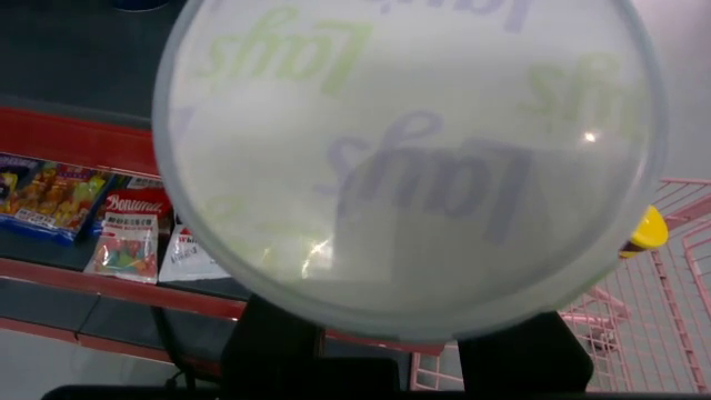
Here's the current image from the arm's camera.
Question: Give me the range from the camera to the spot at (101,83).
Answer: 29.8 centimetres

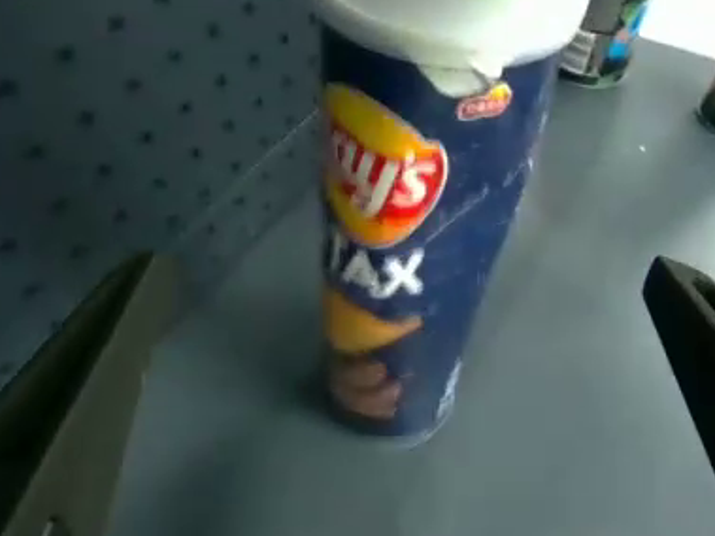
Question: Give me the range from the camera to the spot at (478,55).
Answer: 14.7 centimetres

